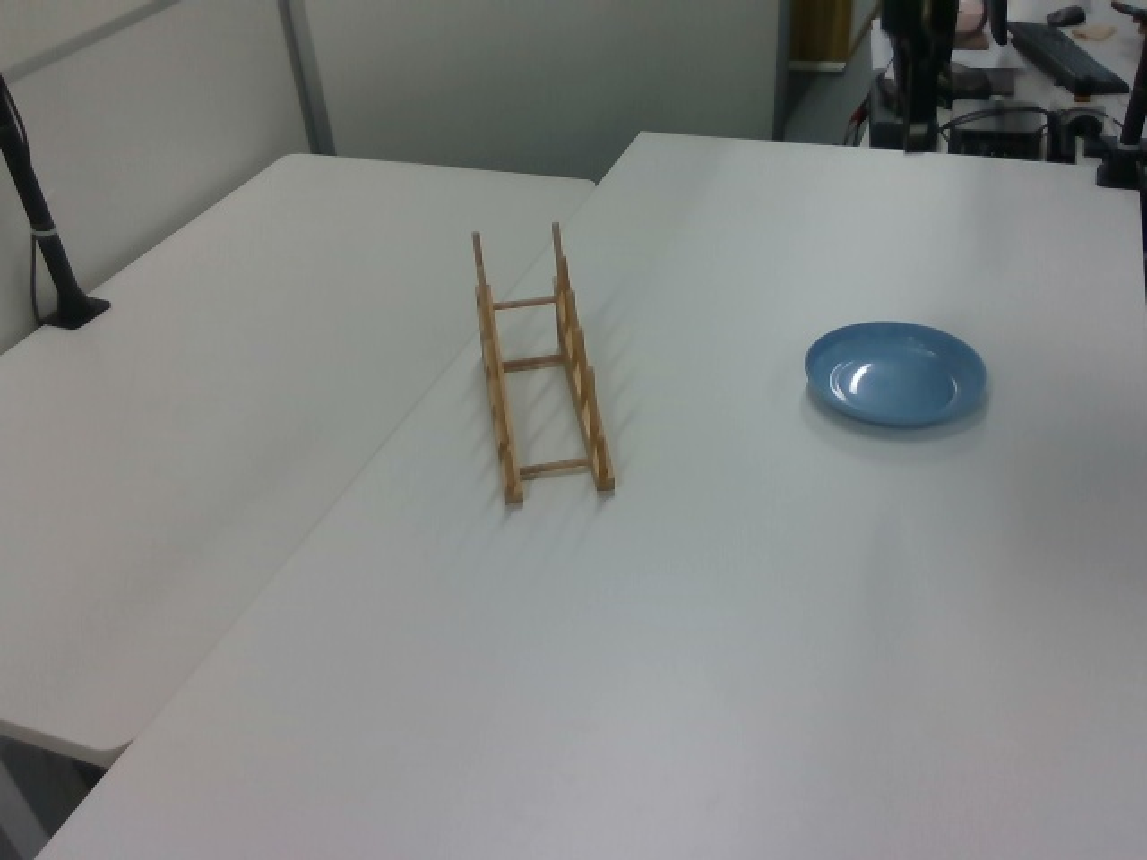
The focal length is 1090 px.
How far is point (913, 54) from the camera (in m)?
1.11
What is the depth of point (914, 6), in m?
1.08
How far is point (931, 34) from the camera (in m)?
1.09
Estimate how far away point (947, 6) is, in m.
1.08
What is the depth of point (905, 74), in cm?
113.1
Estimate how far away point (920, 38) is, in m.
1.10
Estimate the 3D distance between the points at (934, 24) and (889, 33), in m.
0.04
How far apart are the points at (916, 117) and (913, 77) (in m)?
0.04
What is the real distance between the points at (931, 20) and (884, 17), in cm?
4.8
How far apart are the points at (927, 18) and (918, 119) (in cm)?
9.6
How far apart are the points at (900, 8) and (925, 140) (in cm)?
13.9
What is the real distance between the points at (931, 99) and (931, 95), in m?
0.004
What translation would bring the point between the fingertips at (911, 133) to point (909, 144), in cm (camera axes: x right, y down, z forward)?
-1.5, 2.3, -4.3
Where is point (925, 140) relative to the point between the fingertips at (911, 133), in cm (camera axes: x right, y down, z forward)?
0.0, 2.1, -4.8
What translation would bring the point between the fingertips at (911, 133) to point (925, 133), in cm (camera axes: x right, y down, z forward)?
-0.1, 1.4, -5.3
